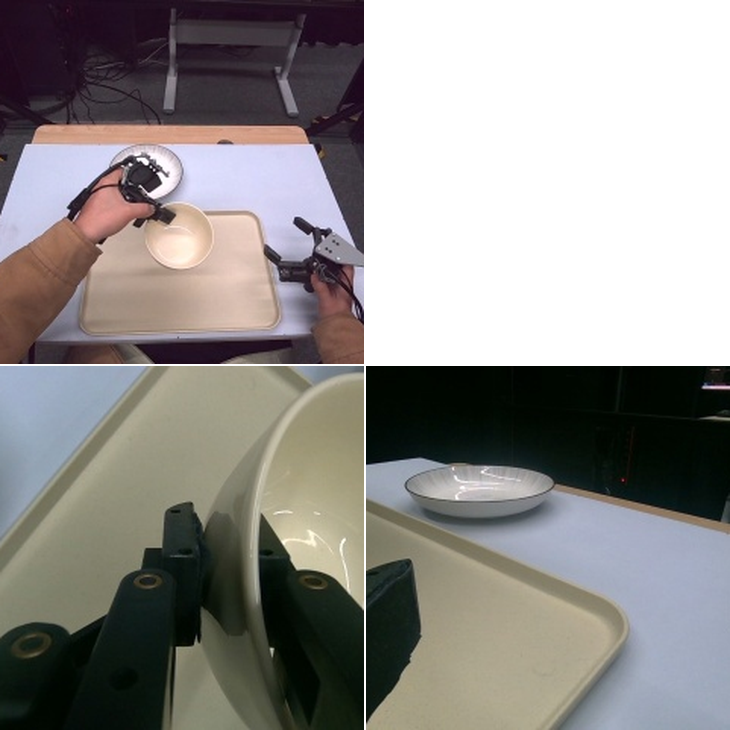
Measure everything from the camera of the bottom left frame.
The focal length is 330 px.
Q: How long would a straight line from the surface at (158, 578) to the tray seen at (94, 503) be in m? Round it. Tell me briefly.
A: Somewhere around 0.15 m.
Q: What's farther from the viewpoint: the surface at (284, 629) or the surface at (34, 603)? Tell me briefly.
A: the surface at (34, 603)
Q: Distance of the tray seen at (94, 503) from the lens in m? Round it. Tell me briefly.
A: Its depth is about 0.22 m.
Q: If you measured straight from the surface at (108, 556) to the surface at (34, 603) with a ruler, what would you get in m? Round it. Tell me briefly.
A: Best guess: 0.05 m.
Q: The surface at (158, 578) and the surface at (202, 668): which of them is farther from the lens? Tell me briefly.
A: My answer is the surface at (202, 668).
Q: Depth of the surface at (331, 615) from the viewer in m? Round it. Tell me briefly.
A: I'd say 0.07 m.
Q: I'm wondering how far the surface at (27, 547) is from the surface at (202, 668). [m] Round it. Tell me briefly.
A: About 0.13 m apart.
